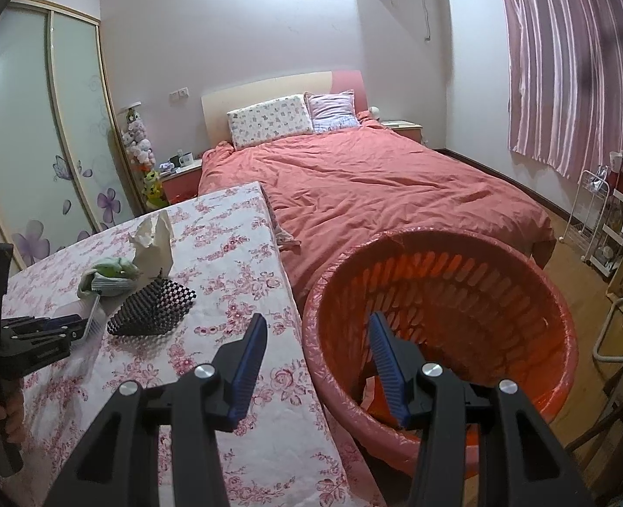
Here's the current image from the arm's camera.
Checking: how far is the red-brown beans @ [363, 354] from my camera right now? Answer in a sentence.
I can't see the red-brown beans here.
Give the pixel coordinates of any table.
[243, 276]
Depth of the surface at [302, 122] from the viewer? Tell me briefly.
About 2030mm.
Find the red duvet. Give the pixel, then the depth in millimeters.
[386, 189], 1020mm
Is the surface at [324, 374] at less than 400mm from the camera? (yes/no)
yes
